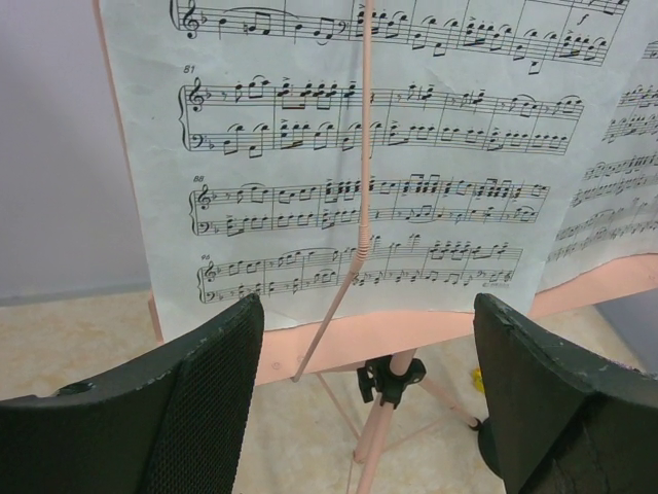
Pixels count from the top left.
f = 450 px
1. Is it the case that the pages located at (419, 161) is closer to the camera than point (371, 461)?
Yes
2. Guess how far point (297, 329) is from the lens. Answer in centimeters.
That's 24.5cm.
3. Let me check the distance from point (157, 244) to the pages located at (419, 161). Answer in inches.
About 4.7in.
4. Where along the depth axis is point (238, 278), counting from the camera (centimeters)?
It's roughly 21.5cm from the lens.
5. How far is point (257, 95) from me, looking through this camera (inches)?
6.4in or so.
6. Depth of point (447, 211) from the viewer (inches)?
8.7in, roughly.
